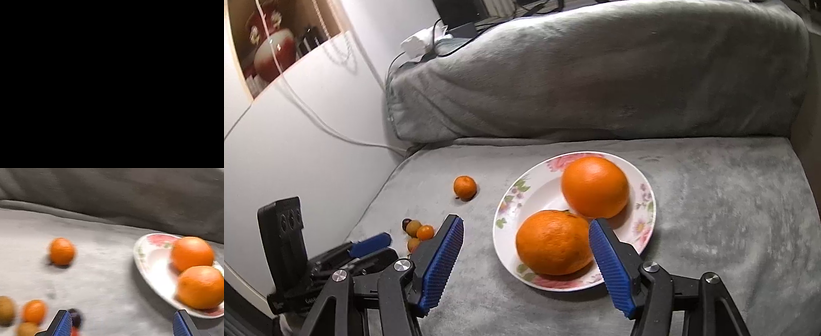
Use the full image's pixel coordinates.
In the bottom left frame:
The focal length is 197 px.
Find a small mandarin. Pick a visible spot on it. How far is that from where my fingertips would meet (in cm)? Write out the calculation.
Where the fingertips would meet: pixel (121, 313), depth ~ 13.1 cm
Small mandarin: pixel (62, 250), depth ~ 23.9 cm
Ahead = object depth - fingertip depth = 23.9 - 13.1 = 10.8 cm
Right of the fingertips ~ -7.6 cm
Down from the fingertips ~ -4.9 cm
Total distance = sqrt(ahead**2 + right**2 + down**2) = sqrt(10.8**2 + (-7.6)**2 + (-4.9)**2) = 14.1 cm
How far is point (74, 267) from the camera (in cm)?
25.9
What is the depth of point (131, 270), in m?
0.293
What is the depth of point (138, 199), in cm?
35.5
